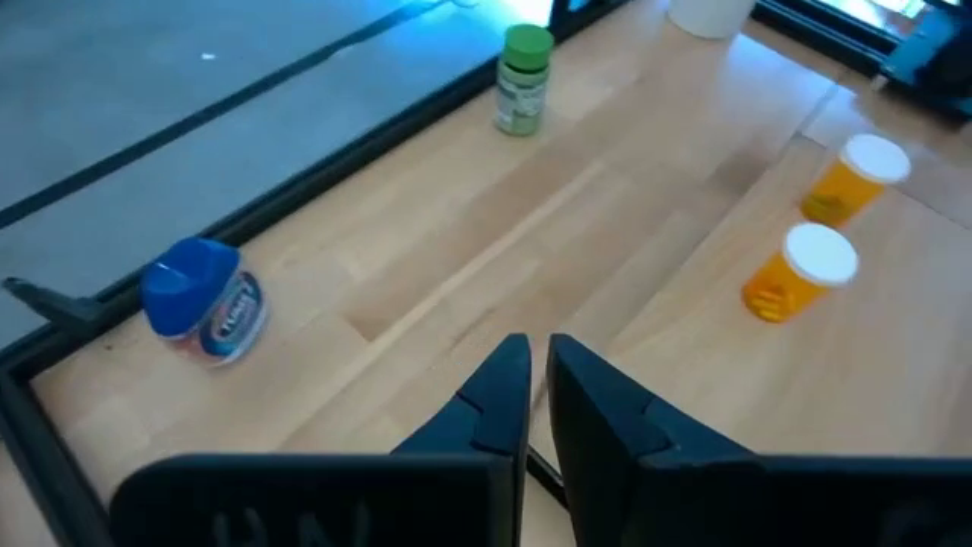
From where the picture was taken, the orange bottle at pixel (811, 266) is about 30.7 cm away.
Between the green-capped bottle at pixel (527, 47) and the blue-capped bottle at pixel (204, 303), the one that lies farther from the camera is the green-capped bottle.
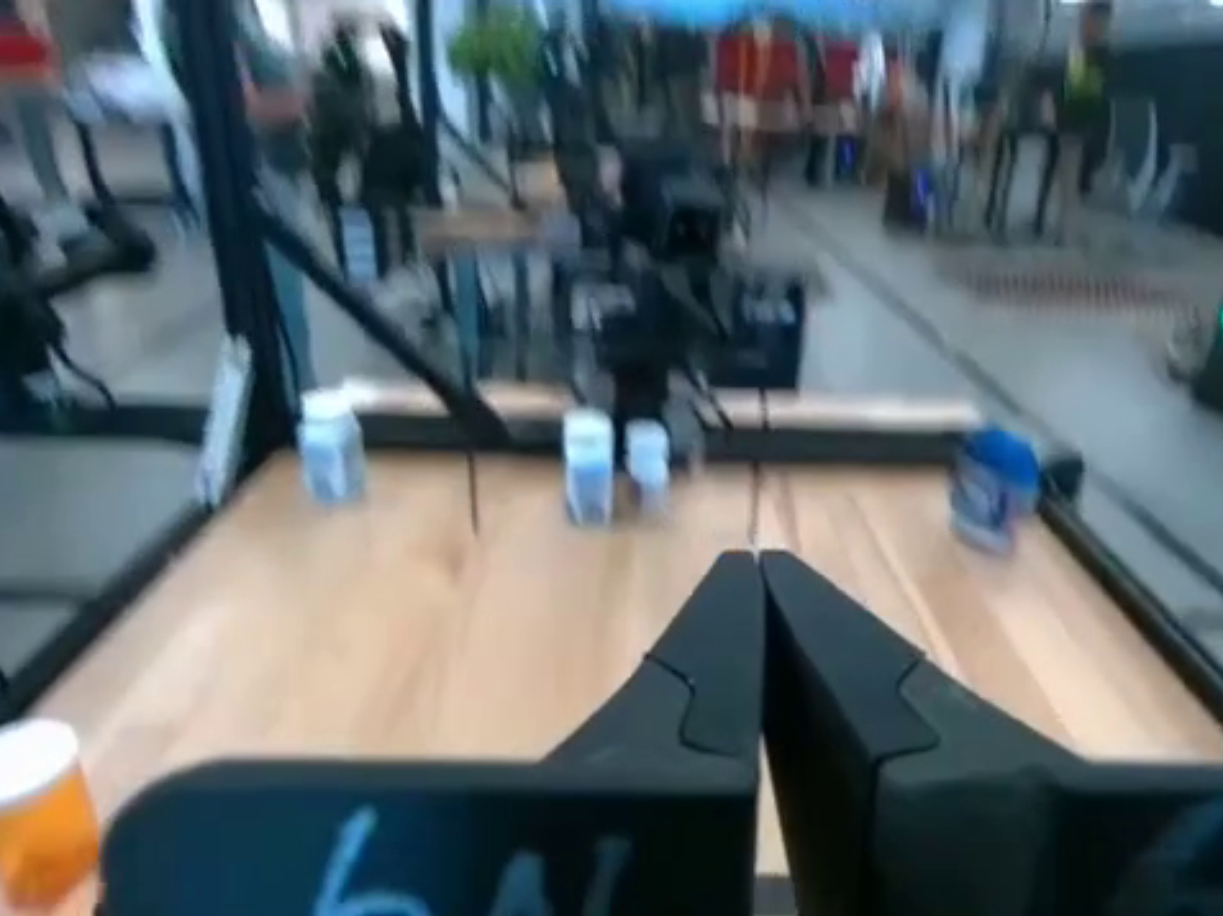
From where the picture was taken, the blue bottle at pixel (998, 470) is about 67.8 cm away.
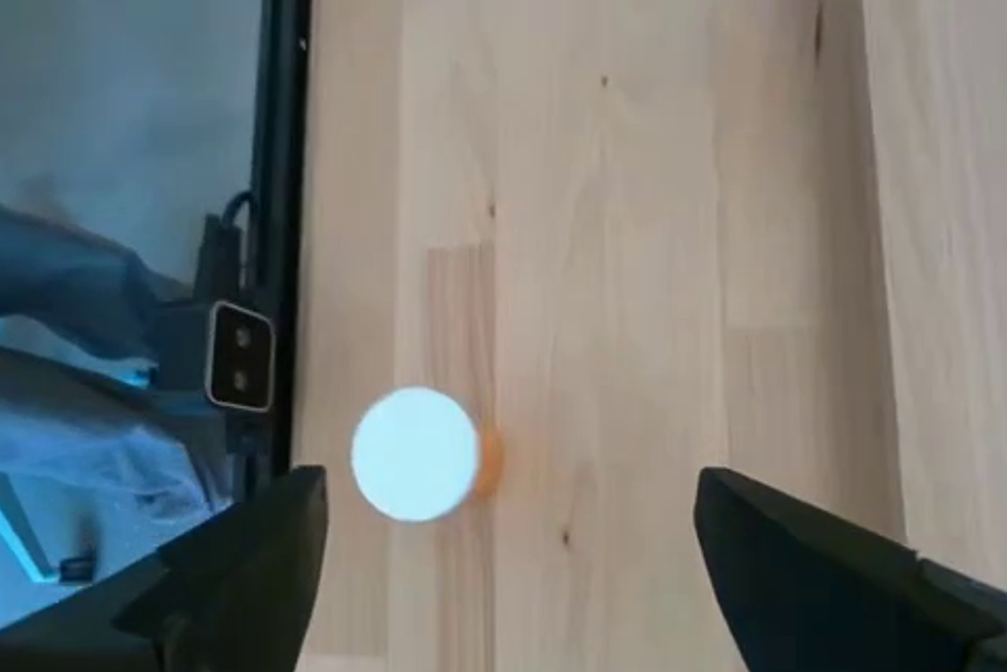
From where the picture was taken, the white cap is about 23.6 cm away.
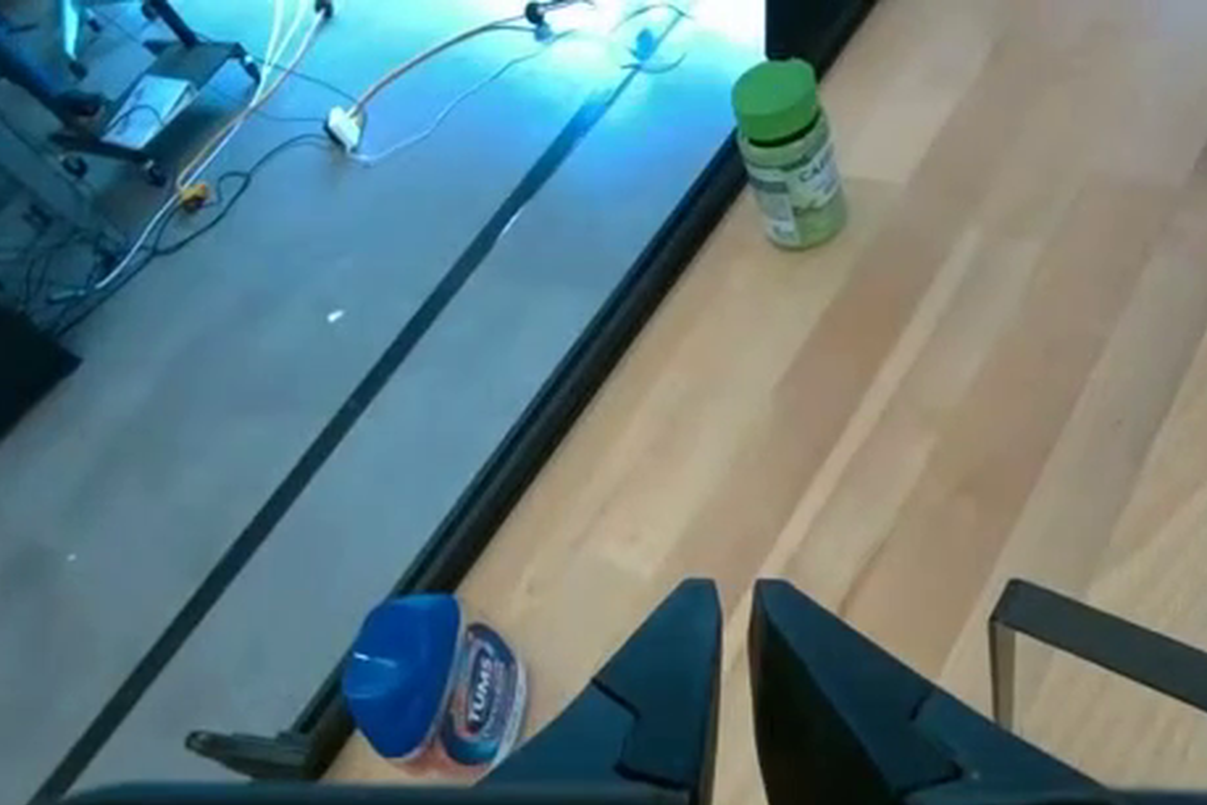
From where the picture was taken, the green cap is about 43.1 cm away.
